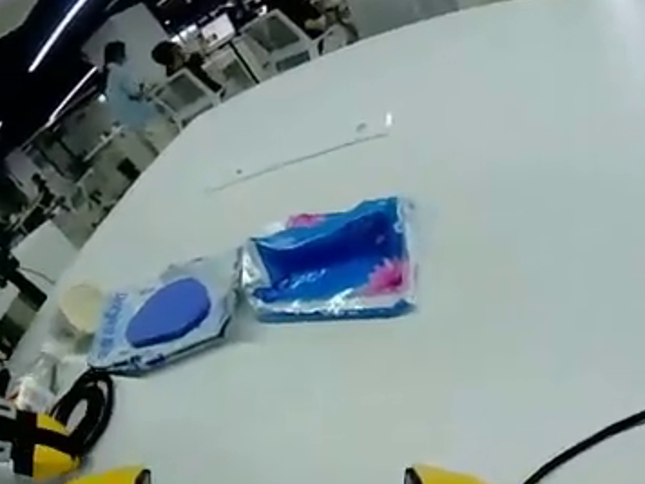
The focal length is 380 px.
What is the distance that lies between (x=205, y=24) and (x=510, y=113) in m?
3.803

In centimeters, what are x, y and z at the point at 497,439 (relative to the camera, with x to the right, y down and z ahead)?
(8.7, 8.9, 15.0)

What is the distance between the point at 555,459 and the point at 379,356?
121 millimetres

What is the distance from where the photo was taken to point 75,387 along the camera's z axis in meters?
0.332

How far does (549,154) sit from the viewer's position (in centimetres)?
27.8

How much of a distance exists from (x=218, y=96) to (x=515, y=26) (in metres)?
2.732

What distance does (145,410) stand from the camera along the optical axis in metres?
0.274

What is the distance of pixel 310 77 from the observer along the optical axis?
82.4 cm

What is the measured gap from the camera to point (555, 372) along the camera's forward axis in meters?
0.160

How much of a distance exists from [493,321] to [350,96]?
0.479 metres

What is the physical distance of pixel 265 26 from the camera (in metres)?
2.445

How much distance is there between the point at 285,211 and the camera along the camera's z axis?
40.3cm

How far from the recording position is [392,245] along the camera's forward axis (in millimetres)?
267

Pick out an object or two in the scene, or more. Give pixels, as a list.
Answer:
- loose black cord [613, 430]

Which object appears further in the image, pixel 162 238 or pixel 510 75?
pixel 162 238

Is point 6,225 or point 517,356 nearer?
point 517,356

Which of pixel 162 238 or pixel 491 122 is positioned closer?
pixel 491 122

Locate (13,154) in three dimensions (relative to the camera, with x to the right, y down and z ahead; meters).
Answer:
(-4.205, -1.436, 3.974)
